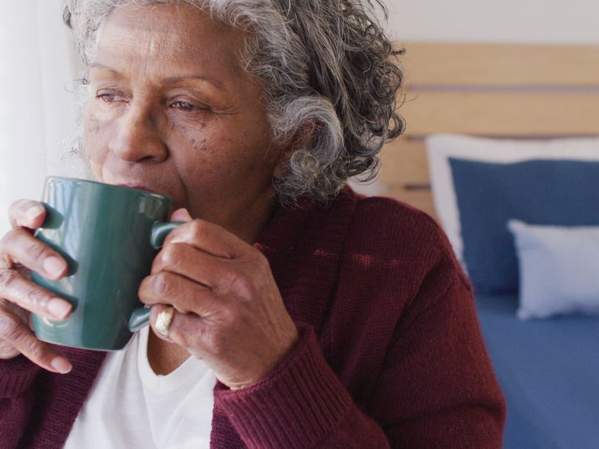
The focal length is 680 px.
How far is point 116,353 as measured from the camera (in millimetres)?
941

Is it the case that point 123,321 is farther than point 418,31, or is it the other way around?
point 418,31

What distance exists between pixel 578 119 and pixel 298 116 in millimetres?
2113

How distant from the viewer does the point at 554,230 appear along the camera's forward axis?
2.10 metres

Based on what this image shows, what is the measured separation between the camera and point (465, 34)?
8.47ft

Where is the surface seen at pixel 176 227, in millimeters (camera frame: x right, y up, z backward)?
(-107, -2, -596)

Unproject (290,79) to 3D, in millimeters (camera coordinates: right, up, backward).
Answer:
(-11, 187, -875)

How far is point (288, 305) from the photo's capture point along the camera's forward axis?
2.88 feet

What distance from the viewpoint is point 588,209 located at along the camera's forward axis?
2.21 meters

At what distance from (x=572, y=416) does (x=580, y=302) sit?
2.02 feet

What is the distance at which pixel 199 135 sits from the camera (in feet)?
2.63

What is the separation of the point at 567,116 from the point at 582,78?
15 cm

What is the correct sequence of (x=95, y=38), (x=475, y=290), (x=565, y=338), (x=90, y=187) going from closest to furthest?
(x=90, y=187) → (x=95, y=38) → (x=565, y=338) → (x=475, y=290)

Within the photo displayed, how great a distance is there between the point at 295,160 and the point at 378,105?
17 centimetres

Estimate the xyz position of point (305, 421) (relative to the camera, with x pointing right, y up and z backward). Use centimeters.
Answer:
(1, -20, -67)

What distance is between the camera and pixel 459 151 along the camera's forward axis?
2.43 metres

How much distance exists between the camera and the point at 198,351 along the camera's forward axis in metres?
0.61

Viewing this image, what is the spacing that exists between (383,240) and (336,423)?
0.32 m

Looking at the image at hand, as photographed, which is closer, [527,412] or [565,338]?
[527,412]

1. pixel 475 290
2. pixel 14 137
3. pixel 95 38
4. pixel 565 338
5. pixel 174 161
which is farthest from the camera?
pixel 475 290

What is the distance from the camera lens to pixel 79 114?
1.13 meters

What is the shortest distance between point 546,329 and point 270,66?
1.42 metres

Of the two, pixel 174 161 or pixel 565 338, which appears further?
pixel 565 338
